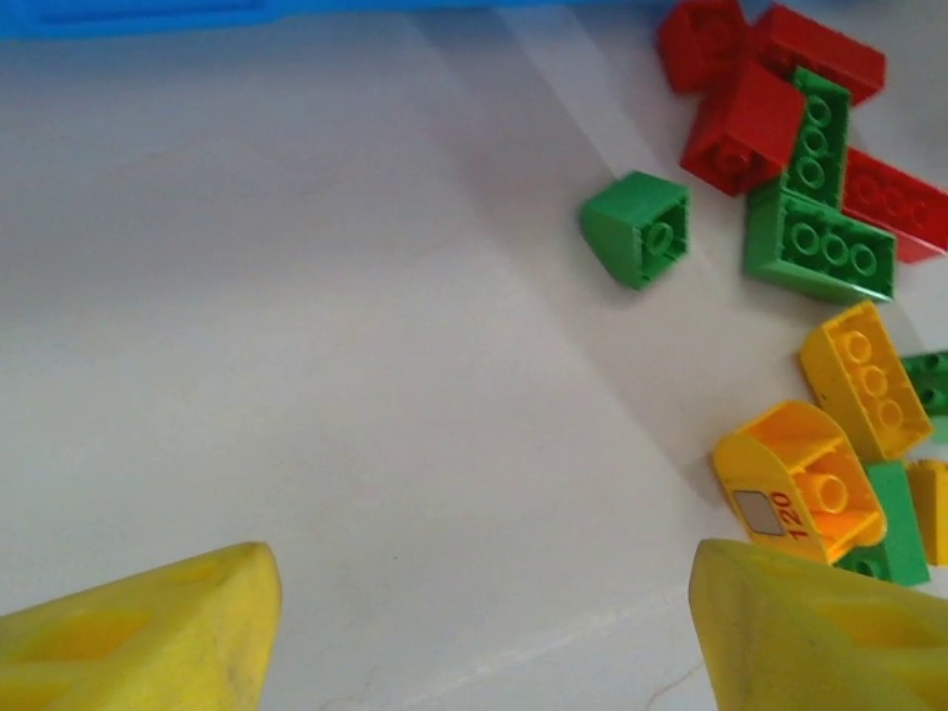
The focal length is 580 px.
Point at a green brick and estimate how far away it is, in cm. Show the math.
Location: (633, 222)
Opposite edges: (597, 256), (688, 195)
Size in pixels = sqrt((688 - 597)^2 + (256 - 195)^2) = 110 px
Real size: about 4.1 cm
Depth = focal length * real size / size in pixels = 580 * 4.1 / 110 = 21.6 cm
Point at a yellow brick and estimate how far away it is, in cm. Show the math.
Location: (856, 376)
Opposite edges: (830, 321), (896, 458)
Size in pixels = sqrt((896 - 830)^2 + (458 - 321)^2) = 152 px
Real size: about 6.3 cm
Depth = focal length * real size / size in pixels = 580 * 6.3 / 152 = 24.0 cm
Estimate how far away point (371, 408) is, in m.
0.21
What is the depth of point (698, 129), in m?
0.26
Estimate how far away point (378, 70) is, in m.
0.23
